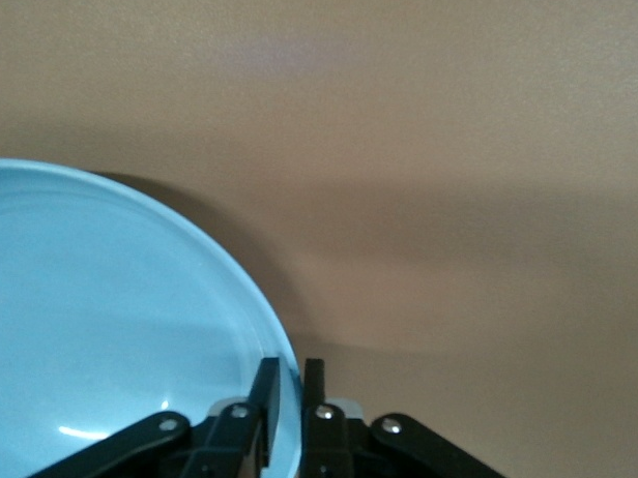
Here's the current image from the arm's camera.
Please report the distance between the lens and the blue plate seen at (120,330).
169 millimetres.
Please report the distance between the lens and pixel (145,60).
143 millimetres.
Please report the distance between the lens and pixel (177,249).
156 millimetres.
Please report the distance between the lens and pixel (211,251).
143 millimetres.
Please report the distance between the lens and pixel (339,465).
89 millimetres.
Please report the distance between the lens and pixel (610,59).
139 millimetres.
